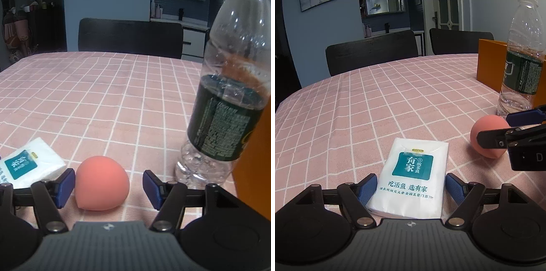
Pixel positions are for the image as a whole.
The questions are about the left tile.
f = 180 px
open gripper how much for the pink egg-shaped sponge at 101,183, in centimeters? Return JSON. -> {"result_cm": 4.1}
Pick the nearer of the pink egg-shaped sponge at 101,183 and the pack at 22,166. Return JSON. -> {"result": "pink egg-shaped sponge"}
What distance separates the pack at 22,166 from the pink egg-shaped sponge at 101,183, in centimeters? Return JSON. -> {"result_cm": 10.6}
